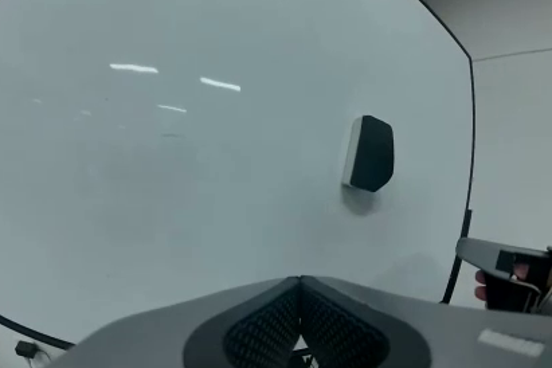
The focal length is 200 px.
What's the depth of the eraser in this frame? A rough figure will do. Don't use digits. thirty centimetres
Please estimate the real-world length of the eraser, taking its longest visible dimension. A rough figure will do. Don't use digits. twelve centimetres
